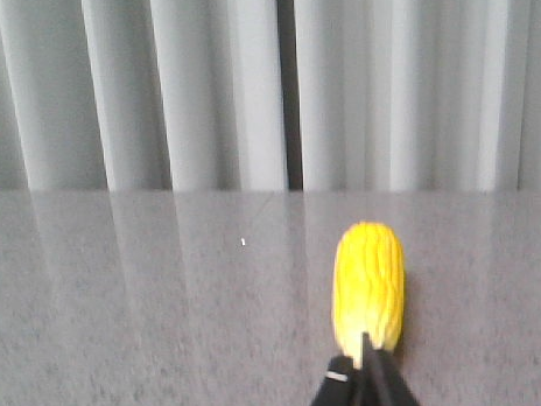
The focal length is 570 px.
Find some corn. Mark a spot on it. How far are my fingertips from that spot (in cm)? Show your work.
Where the fingertips would meet: pixel (367, 397), depth ≈ 11.7 cm
Corn: pixel (369, 267), depth ≈ 37.5 cm
Forward = object depth - fingertip depth = 37.5 - 11.7 = 25.8 cm
Right of the fingertips ≈ 0.7 cm
Down from the fingertips ≈ -1.3 cm
Total distance = √(forward² + right² + down²) = √(25.8² + 0.7² + (-1.3)²) = 25.8 cm
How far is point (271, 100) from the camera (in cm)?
72.9
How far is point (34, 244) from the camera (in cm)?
57.2
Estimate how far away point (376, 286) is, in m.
0.354
